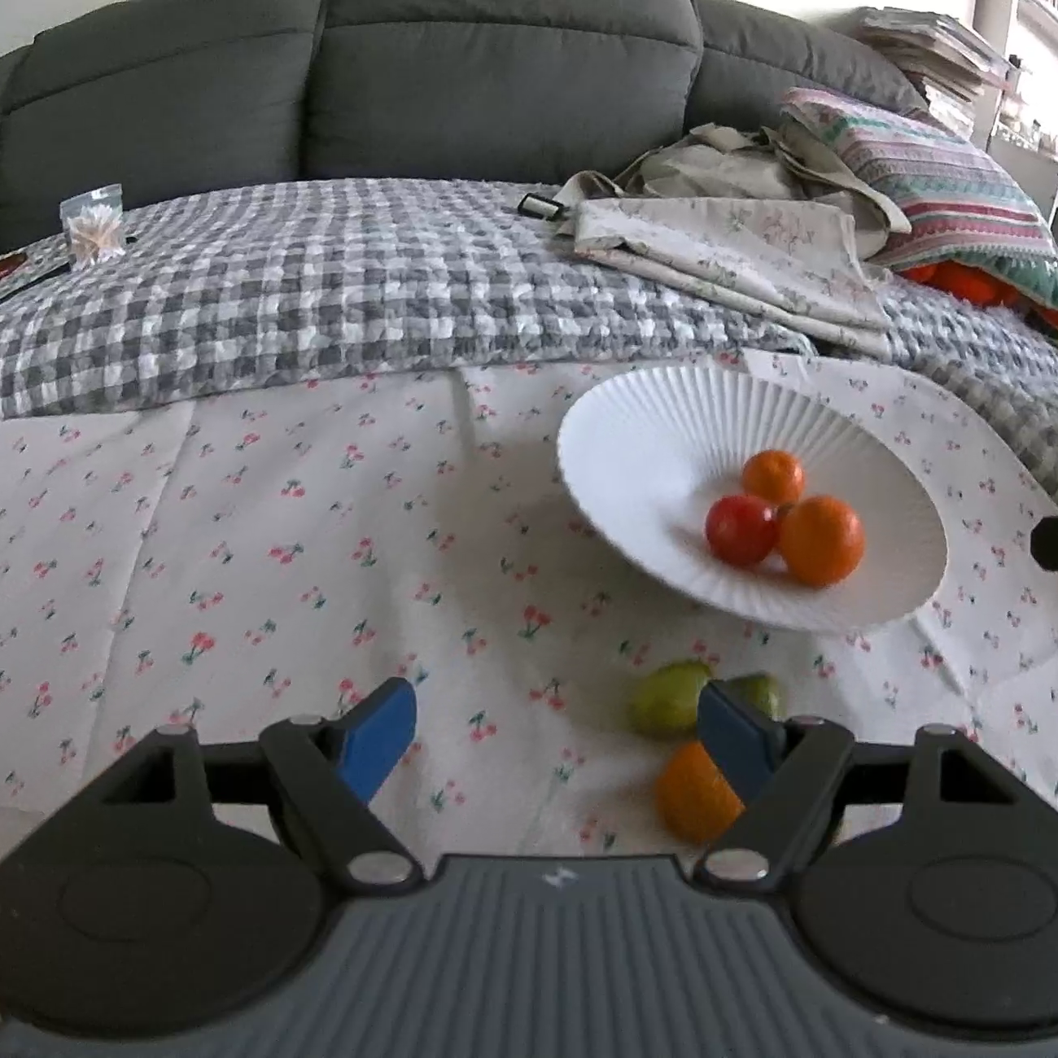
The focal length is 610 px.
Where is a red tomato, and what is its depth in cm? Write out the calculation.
Pixel: (741, 528)
Edge pixels: (707, 513), (774, 547)
Size in the image = √((774 - 707)² + (547 - 513)²) = 75 px
True size ≈ 3.6 cm
Distance from the camera = focal length · true size / size in the image = 610 · 3.6 / 75 = 29.3 cm
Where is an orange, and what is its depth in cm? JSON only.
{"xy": [692, 793], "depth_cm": 19.0}
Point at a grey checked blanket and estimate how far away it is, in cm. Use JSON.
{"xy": [338, 276], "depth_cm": 39.4}
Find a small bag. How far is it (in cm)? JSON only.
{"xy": [93, 223], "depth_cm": 40.0}
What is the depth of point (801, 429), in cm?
35.6
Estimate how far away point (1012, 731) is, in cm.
23.2
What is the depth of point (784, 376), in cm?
43.5
